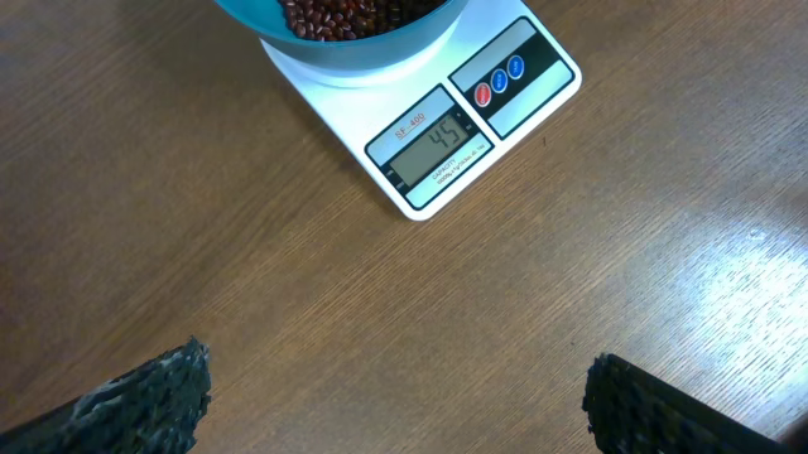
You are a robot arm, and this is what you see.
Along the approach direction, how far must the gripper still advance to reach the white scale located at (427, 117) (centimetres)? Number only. 20.3
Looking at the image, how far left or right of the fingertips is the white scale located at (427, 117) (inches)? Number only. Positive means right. 0.6
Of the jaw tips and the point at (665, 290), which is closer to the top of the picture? the point at (665, 290)
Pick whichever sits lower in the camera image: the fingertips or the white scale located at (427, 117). the fingertips
